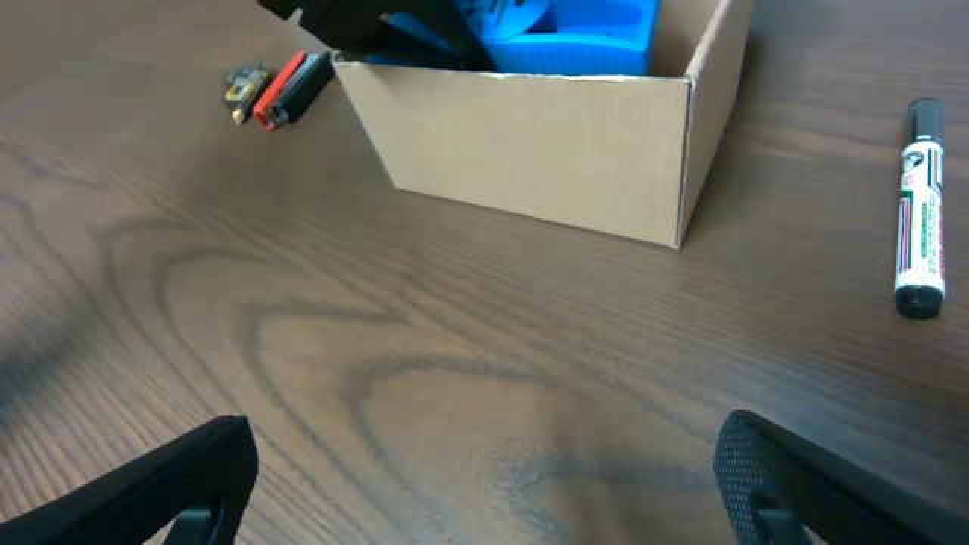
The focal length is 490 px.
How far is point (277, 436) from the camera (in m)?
0.25
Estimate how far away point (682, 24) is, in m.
0.29
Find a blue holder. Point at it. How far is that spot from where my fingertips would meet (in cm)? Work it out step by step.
Where the fingertips would meet: at (479, 451), depth ≈ 9.5 cm
Blue holder: at (547, 37), depth ≈ 21.6 cm
Forward = object depth - fingertip depth = 21.6 - 9.5 = 12.1 cm
Right of the fingertips ≈ 3.0 cm
Down from the fingertips ≈ -13.8 cm
Distance = √(forward² + right² + down²) = √(12.1² + 3.0² + (-13.8)²) = 18.6 cm
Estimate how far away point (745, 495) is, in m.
0.08
